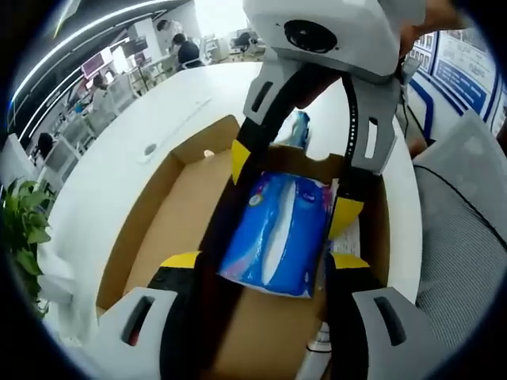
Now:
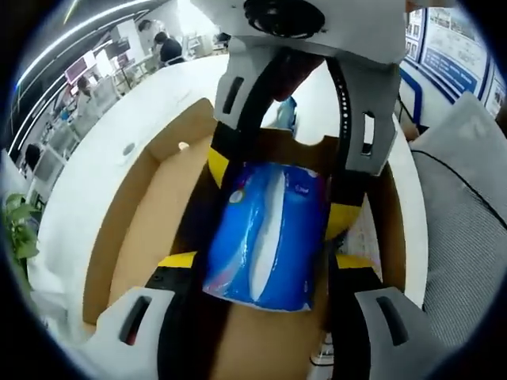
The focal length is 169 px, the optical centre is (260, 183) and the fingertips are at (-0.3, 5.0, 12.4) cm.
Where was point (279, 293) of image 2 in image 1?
[285, 279]
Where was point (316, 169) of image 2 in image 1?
[322, 180]
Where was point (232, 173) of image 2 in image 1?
[254, 181]
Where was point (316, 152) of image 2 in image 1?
[322, 166]
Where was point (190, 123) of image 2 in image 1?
[216, 135]
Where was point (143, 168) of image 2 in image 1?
[168, 169]
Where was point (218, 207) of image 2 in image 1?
[239, 207]
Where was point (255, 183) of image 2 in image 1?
[271, 189]
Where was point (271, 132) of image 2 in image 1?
[285, 148]
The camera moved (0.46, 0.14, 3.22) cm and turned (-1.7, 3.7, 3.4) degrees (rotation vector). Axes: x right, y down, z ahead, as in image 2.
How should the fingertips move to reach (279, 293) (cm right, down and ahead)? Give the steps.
Same point in image 1: (285, 279)
Lens distortion: too large to triangulate
Estimated depth: about 10.0 cm
Right of the camera: about 1.3 cm
Down from the camera: about 7.7 cm
Offset = (right, down, depth) - fingertips = (1.3, 7.7, 10.0) - (-0.3, 5.0, 12.4) = (1.6, 2.7, -2.4) cm
Would closing now pinch that exact spot? no
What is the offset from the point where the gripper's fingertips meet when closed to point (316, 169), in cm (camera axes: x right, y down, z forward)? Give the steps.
Same point in image 1: (322, 180)
Lens distortion: small
Without the rotation = (322, 180) rotated by (1.7, -3.7, -3.4) degrees = (310, 172)
Disparity in x = 310 - 316 = -6 px, too small to triangulate
Estimated depth: about 16.0 cm
Right of the camera: about 5.5 cm
Down from the camera: about -1.5 cm
Offset = (right, down, depth) - fingertips = (5.5, -1.5, 16.0) - (-0.3, 5.0, 12.4) = (5.8, -6.5, 3.6) cm
Would closing now pinch that exact spot? no
